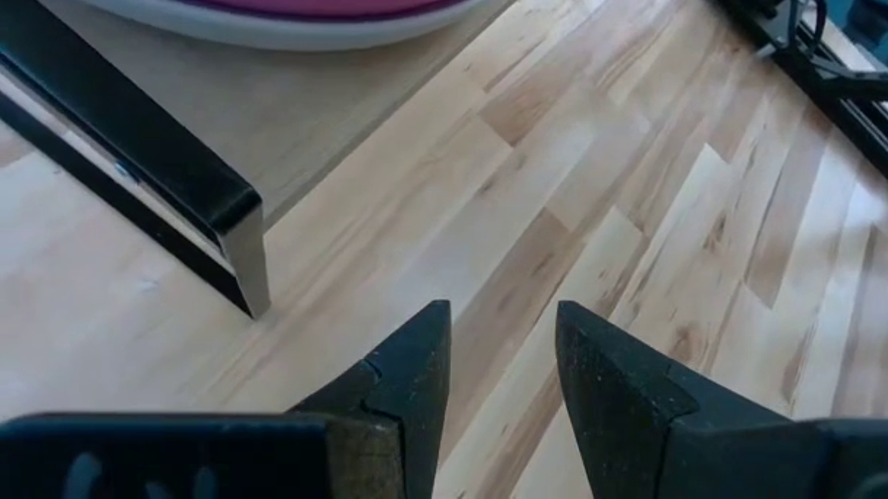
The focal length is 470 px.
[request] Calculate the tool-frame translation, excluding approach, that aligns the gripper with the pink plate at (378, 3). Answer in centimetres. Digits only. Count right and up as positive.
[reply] -3.2, 7.1
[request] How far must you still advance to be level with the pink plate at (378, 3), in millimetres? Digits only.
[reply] 32
